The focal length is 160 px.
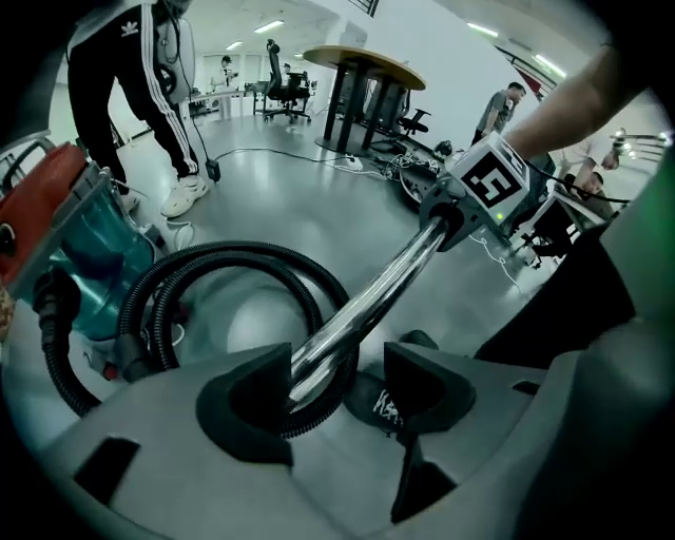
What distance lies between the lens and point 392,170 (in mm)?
1013

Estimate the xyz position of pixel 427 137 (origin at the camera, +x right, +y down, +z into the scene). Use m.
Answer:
(1.863, -2.764, 2.570)

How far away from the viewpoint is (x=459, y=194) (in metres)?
0.162

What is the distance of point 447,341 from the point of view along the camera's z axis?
1.440 ft

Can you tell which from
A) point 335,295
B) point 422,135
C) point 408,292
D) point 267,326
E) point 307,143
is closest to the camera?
point 267,326

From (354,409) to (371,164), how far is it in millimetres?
1439

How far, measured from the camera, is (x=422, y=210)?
256 mm

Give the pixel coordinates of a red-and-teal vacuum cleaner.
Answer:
[80, 237]

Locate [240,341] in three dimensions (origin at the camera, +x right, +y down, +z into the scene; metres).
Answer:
(-0.238, 0.178, 0.330)

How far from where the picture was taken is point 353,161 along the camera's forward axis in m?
1.012

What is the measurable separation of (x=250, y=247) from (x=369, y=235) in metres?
0.438

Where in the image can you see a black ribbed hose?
(228, 256)

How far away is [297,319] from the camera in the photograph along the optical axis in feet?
1.294

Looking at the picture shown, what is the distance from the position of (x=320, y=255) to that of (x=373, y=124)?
1540 mm

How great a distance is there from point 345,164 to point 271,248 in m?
0.920

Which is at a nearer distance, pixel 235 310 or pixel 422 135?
pixel 235 310

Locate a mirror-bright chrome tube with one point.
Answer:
[369, 300]

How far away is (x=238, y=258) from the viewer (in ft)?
1.232

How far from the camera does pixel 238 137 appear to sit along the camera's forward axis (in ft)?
3.628

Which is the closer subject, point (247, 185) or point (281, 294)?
point (281, 294)
